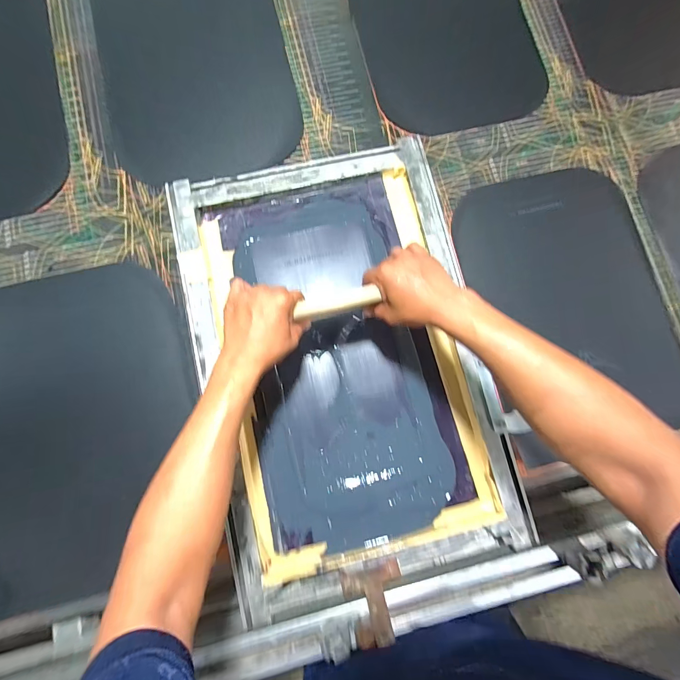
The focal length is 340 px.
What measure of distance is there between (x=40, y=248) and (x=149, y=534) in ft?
1.719

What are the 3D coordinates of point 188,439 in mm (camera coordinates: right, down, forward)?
(-142, 94, 320)

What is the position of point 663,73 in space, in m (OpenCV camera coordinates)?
(0.620, -0.510, 0.654)

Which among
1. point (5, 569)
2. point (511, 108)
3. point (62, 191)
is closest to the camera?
point (5, 569)

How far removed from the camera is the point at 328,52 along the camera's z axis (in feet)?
2.043

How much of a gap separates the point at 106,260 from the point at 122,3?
499 millimetres

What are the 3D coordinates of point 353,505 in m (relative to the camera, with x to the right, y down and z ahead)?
(0.020, 0.248, 0.511)

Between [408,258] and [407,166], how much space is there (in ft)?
0.815

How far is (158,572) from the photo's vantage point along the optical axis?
26.3 centimetres

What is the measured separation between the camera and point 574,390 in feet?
0.955

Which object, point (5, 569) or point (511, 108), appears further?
point (511, 108)

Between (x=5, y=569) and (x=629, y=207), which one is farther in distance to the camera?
(x=629, y=207)

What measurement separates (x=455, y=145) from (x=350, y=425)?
517 millimetres

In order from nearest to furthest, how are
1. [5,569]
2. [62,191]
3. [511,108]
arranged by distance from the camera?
[5,569], [62,191], [511,108]

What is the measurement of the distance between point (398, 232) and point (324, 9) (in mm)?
462

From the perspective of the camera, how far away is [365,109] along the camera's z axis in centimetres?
60.8

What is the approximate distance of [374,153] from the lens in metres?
0.567

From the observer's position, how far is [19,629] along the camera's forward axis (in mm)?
472

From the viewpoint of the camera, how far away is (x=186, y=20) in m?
0.644

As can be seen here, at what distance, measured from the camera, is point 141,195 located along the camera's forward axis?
56.9cm

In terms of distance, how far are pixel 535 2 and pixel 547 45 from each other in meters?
0.090

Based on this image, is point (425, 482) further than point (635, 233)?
No

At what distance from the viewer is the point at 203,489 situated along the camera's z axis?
305 mm
